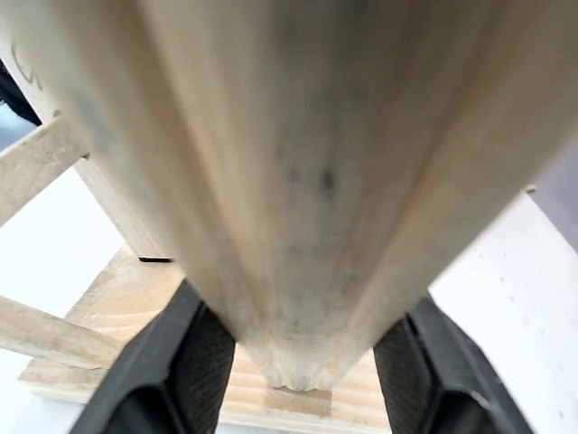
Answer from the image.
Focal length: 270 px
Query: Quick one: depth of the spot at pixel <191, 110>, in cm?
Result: Estimated at 3.6 cm.
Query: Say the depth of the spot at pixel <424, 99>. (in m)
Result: 0.033 m, roughly.
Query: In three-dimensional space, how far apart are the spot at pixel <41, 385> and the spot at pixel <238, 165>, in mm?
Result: Roughly 226 mm in a straight line.
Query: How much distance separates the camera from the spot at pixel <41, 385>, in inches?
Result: Depth: 6.7 in.
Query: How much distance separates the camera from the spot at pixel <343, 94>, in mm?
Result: I'd estimate 33 mm.
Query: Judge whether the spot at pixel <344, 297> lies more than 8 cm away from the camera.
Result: No.
